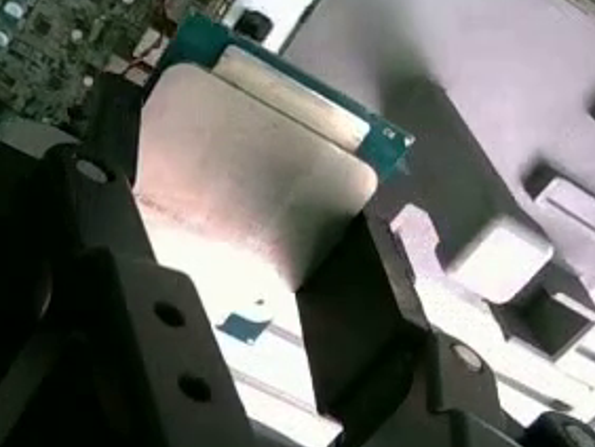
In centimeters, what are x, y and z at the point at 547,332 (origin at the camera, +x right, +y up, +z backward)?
(13.0, -5.7, -46.1)

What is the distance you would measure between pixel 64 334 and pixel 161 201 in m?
0.062

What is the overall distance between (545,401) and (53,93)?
34.5cm

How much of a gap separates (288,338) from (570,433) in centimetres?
36.9

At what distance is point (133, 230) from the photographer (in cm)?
10.4

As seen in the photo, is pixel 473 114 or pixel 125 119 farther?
pixel 473 114

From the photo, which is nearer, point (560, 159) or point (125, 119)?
point (125, 119)

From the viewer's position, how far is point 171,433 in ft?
0.237

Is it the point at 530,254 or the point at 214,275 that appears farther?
the point at 530,254

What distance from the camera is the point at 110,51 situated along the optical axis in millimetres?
372

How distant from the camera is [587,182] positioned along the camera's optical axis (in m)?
0.444

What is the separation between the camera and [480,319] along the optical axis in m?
0.490

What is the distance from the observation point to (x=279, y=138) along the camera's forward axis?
0.479 feet

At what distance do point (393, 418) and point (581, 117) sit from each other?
34.0 cm

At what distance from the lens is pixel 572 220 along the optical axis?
0.440 m

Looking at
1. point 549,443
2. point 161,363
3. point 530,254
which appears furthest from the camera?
point 530,254

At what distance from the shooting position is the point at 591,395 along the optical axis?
1.732 ft

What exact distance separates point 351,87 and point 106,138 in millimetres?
289

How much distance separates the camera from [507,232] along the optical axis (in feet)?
0.949

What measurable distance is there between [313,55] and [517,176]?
12.3 cm

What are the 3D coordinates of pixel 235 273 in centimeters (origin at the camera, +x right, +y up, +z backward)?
(-1.2, -0.9, -15.9)

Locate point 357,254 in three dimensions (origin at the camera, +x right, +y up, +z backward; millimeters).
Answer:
(10, -5, -152)

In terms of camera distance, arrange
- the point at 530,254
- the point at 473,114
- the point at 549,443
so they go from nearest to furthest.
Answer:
the point at 549,443, the point at 530,254, the point at 473,114
